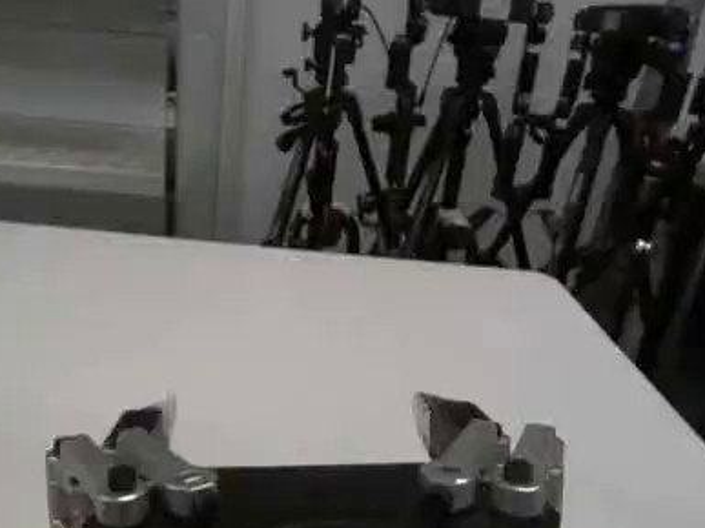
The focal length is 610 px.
Query: Measure point (684, 312) to point (183, 132), straight line. (Unit: inches) Leave out the unit.
Result: 38.8
Query: Please verify whether the lens is less than 24 inches from point (183, 132).
Result: No
Query: Guess how far point (667, 128) is from the lens. (Unit: inches) Leave out the unit.
Result: 45.0
Query: Give the 3D distance separating point (53, 186) and point (667, 128). (Unit: inches) Leave out the unit.
Result: 43.0
Query: depth check: point (319, 99) vs point (84, 210), which is farther
Result: point (84, 210)
Query: Is distance camera to point (684, 312) smaller than 87 inches?
Result: Yes
